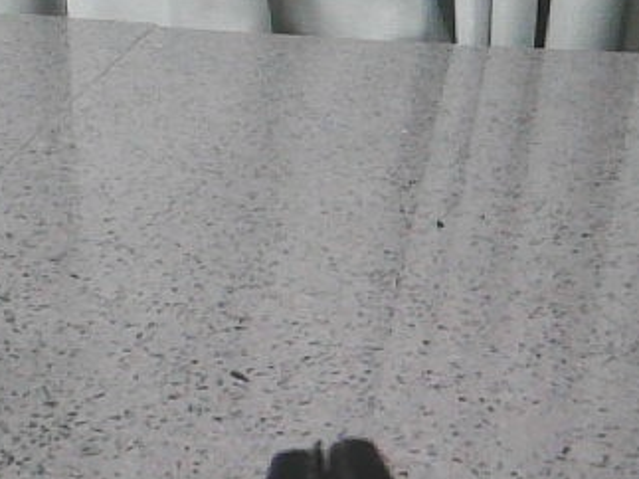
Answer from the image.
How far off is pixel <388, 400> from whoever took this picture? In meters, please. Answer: 0.261 meters
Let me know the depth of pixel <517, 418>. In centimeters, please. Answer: 25.5 centimeters
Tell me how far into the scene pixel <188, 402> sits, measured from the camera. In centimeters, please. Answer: 25.7 centimeters
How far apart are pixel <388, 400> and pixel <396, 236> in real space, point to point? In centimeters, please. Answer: 10.0 centimeters
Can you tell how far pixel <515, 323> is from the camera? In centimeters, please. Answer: 29.8 centimeters
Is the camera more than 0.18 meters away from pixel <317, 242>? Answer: Yes
